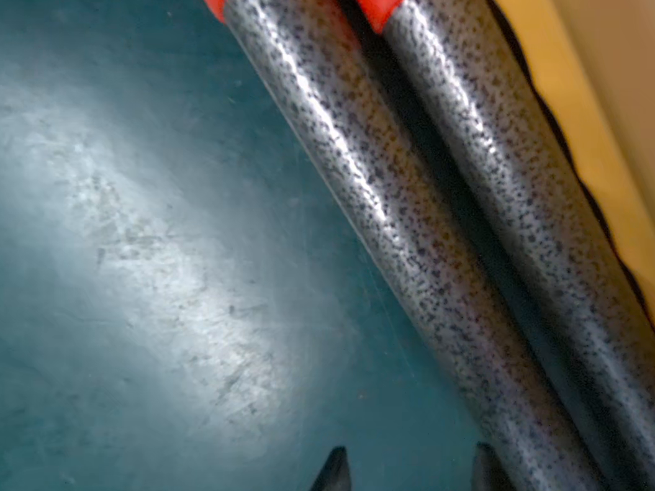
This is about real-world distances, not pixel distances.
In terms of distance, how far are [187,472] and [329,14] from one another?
13.4 cm

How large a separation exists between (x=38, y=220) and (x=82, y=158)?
21 mm

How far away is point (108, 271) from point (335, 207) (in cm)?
6.7

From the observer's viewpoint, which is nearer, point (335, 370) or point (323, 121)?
point (323, 121)

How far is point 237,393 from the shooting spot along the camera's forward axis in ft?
0.445

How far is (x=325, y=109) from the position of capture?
0.274 feet

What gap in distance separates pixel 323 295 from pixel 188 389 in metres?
0.051

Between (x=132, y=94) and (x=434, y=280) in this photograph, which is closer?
(x=434, y=280)

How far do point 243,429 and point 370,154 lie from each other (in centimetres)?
9.6

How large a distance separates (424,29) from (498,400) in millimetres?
76

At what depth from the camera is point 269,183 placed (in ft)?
0.396

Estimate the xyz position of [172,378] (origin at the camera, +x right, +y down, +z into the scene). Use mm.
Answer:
(-45, 38, 137)

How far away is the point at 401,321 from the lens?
0.407 ft

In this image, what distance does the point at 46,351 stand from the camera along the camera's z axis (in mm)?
140

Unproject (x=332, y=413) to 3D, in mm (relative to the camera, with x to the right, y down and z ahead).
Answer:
(3, 50, 133)

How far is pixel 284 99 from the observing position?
87 mm

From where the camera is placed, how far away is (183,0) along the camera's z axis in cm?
11.4

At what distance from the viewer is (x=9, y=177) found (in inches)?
5.10

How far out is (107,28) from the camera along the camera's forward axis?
0.118 meters

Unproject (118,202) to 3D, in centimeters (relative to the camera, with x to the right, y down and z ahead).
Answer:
(-5.6, -1.1, 12.7)

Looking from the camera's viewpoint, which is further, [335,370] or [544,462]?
[335,370]
